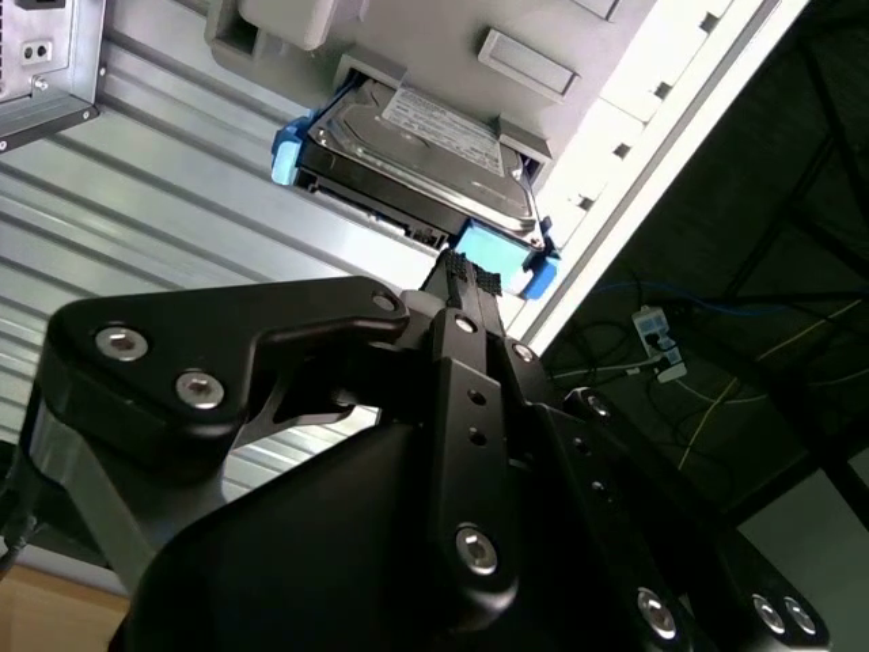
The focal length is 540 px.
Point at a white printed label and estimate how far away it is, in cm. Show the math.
Location: (412, 112)
Edges: (390, 101), (501, 156)
Apparent span = √((501 - 390)² + (156 - 101)²) = 124 px
Physical span ≈ 6.0 cm
Distance = focal length · physical span / apparent span = 540 · 6.0 / 124 = 26.1 cm
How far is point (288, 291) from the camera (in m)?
0.100
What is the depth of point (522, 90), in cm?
31.2
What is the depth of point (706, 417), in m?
1.467
